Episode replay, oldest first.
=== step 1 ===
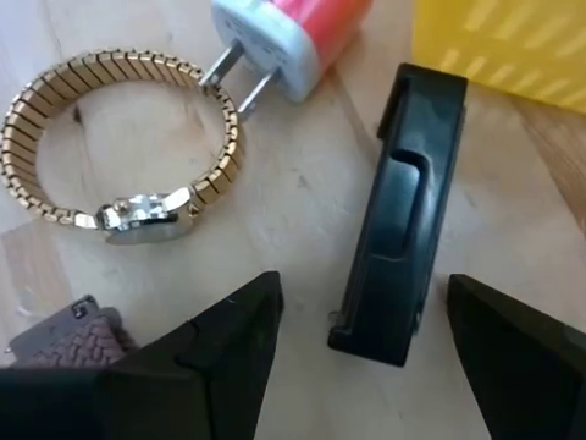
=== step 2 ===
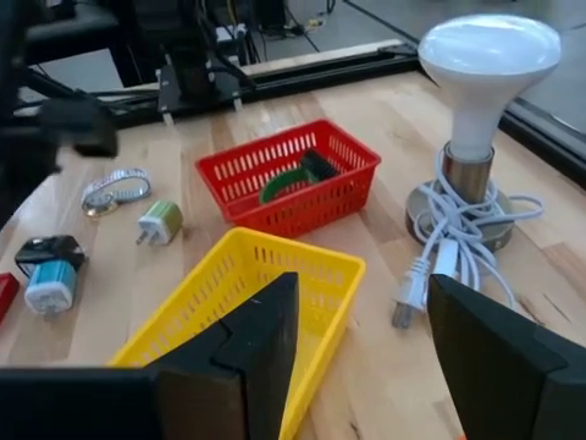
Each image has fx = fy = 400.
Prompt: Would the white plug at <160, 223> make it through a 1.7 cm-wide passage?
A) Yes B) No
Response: B

